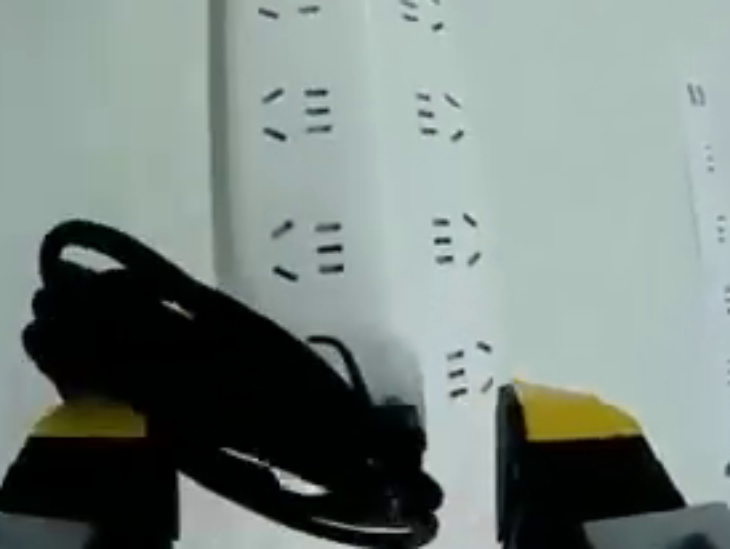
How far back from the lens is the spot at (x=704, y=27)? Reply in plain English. Estimated at 0.302 metres.
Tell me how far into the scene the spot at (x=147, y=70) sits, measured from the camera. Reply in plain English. Somewhere near 0.187 metres.
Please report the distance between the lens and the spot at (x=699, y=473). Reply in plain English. The camera is 0.261 metres from the spot at (x=699, y=473).
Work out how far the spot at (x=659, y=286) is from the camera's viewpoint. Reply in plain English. Roughly 0.259 metres.
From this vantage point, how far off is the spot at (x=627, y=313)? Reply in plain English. Roughly 0.249 metres.
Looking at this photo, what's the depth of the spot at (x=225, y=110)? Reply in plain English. It's about 0.190 metres away.
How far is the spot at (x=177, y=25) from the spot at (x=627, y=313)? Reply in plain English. About 0.236 metres apart.
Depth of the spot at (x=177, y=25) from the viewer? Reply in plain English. Estimated at 0.192 metres.
